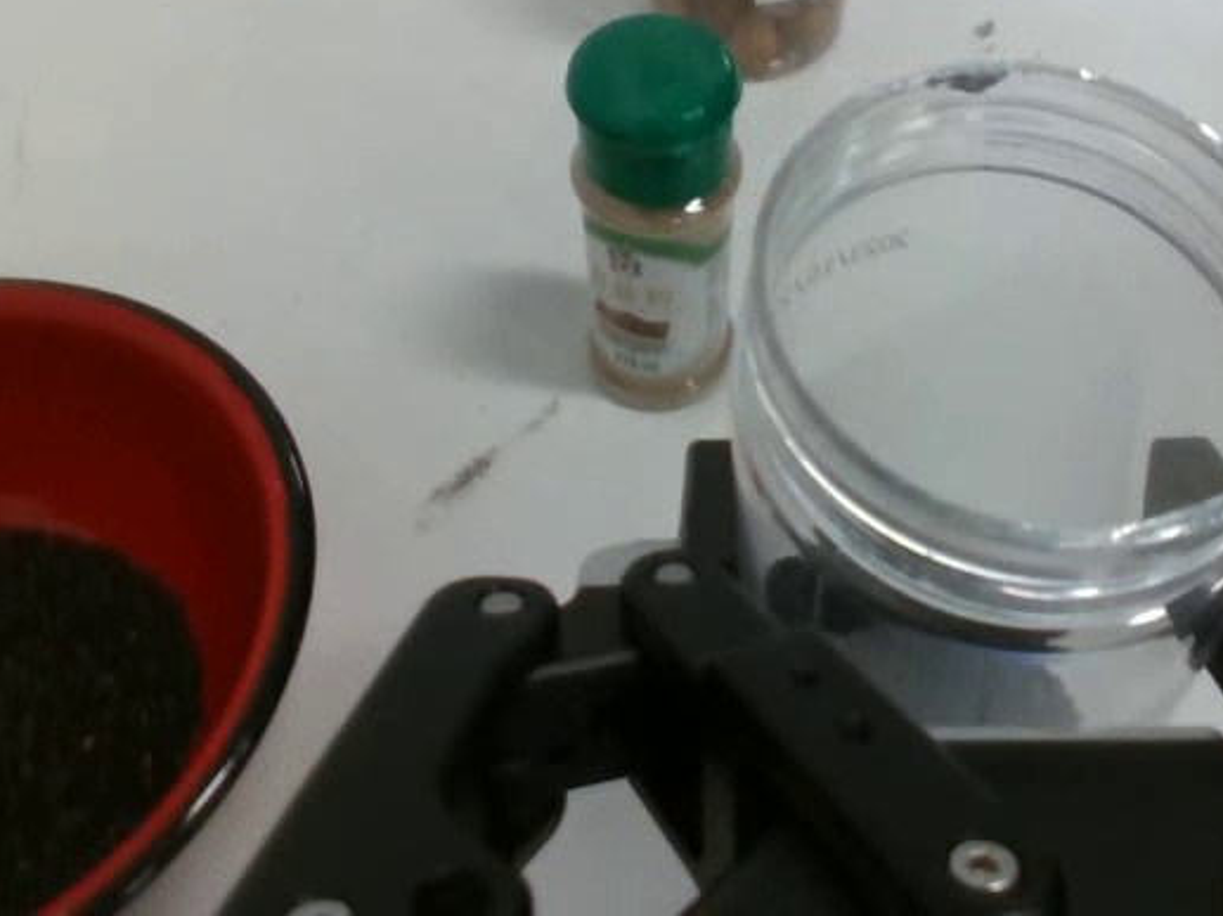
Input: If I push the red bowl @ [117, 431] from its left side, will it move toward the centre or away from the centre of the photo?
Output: Toward the centre.
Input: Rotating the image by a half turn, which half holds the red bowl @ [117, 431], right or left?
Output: Right.
